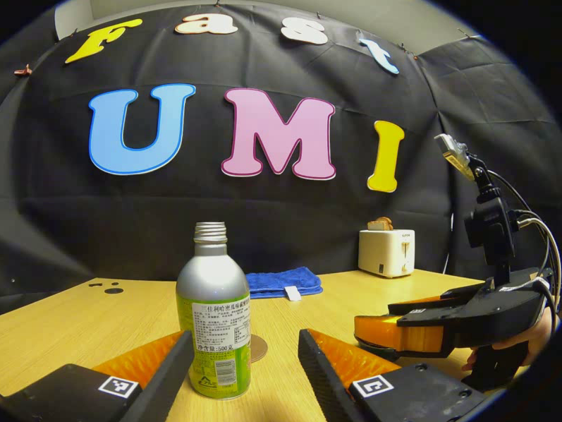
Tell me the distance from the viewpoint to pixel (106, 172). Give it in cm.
Its depth is about 47.1 centimeters.
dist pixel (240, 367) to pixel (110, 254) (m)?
Just about 0.561 meters.
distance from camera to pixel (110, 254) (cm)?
Roughly 48.7 centimeters from the viewpoint.
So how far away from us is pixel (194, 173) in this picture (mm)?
Its depth is about 556 millimeters.
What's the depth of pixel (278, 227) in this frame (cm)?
Looks like 64.8 centimeters.
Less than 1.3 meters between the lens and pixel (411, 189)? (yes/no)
yes
